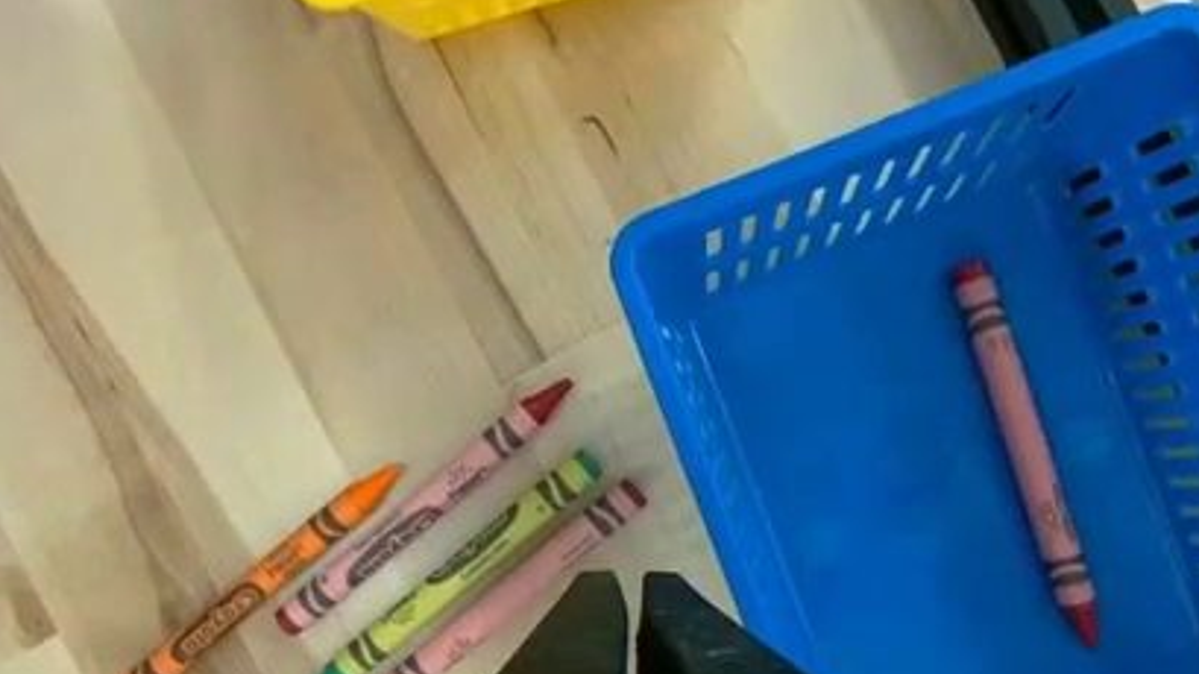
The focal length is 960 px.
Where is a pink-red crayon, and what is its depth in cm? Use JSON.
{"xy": [980, 297], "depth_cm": 21.5}
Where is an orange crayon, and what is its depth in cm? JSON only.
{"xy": [282, 564], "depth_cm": 23.5}
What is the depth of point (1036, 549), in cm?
22.0
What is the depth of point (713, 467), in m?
0.181
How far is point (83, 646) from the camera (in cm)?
24.5
